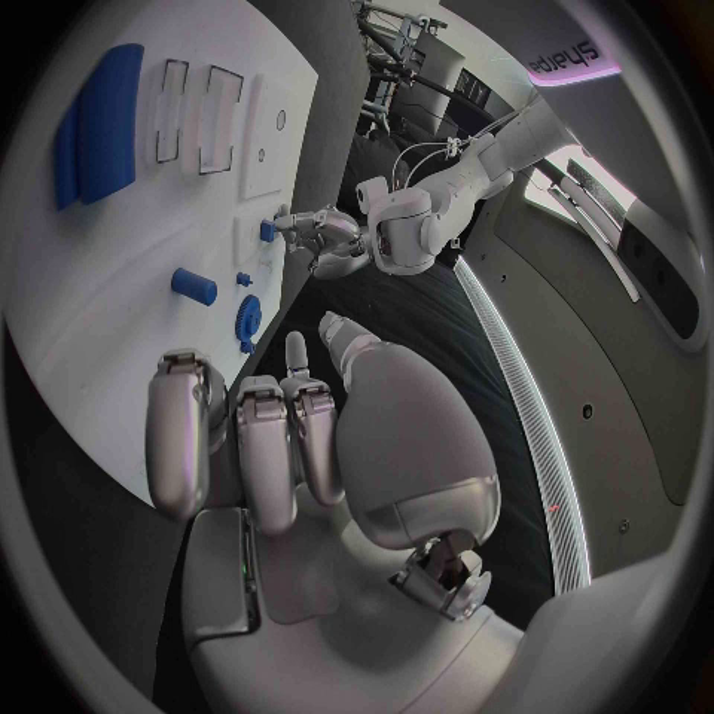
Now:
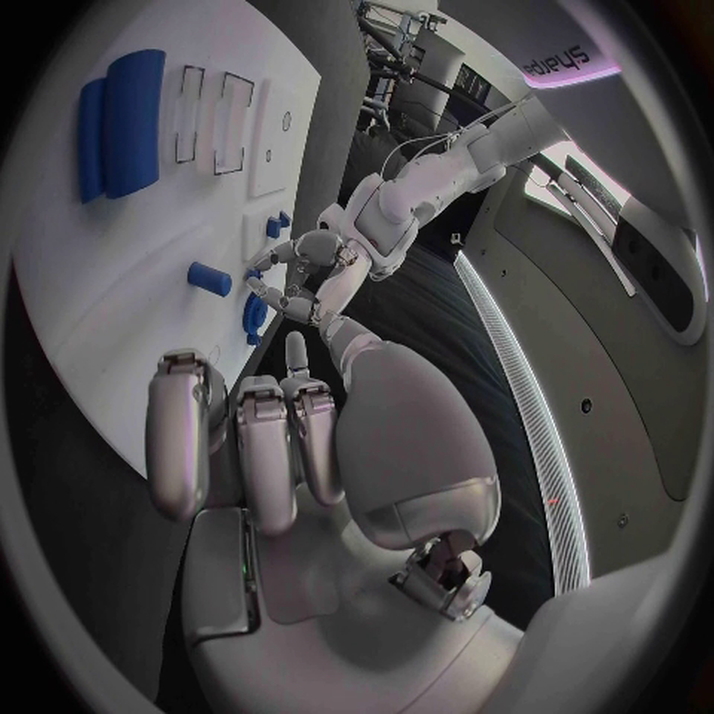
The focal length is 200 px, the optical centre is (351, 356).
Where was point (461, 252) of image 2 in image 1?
[461, 257]
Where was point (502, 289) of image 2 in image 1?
[501, 294]
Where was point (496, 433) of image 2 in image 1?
[496, 440]
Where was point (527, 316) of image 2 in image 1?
[527, 321]
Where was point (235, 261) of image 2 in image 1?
[226, 266]
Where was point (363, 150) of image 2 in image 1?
[363, 154]
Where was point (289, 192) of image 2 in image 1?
[284, 194]
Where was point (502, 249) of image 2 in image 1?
[501, 253]
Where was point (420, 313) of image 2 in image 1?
[419, 318]
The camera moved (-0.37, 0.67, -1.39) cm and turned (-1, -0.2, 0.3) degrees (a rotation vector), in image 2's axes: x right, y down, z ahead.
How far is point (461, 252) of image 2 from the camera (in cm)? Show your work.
Same point in image 1: (461, 257)
Lens distortion: too large to triangulate
Depth ≈ 245.6 cm
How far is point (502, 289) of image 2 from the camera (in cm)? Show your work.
Same point in image 1: (501, 294)
Lens distortion: too large to triangulate
Depth ≈ 159.6 cm
